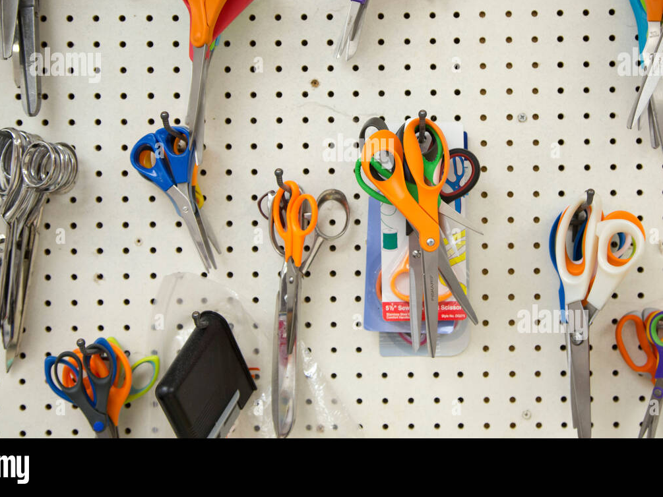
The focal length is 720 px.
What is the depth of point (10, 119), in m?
0.751
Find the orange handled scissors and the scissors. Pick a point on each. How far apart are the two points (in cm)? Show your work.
Orange handled scissors: at (204, 12), depth ≈ 68.0 cm
Scissors: at (293, 235), depth ≈ 69.6 cm
Offset in the image plane ≈ 22.9 cm
Depth offset = 69.6 − 68.0 = 1.6 cm
Distance = √(offset in the image plane² + depth offset²) = √(22.9² + 1.6²) = 23.0 cm
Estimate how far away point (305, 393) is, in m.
0.749
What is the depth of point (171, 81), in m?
0.745
